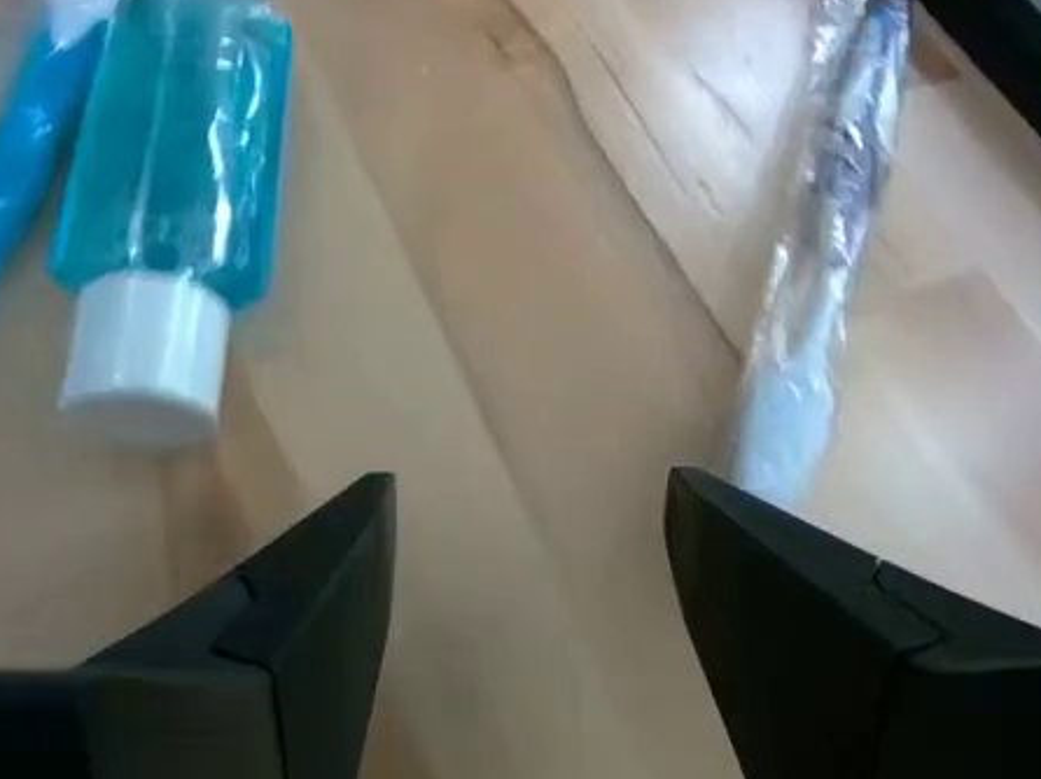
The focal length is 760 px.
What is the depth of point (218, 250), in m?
0.121
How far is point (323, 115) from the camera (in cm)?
16.1
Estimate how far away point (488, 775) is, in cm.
11.0
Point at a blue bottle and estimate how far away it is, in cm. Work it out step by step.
Position in the image: (164, 243)
Edges: (69, 186), (273, 235)
Apparent size = √((273 - 69)² + (235 - 186)²) = 210 px
Real size ≈ 3.3 cm
Depth = focal length · real size / apparent size = 760 · 3.3 / 210 = 11.9 cm
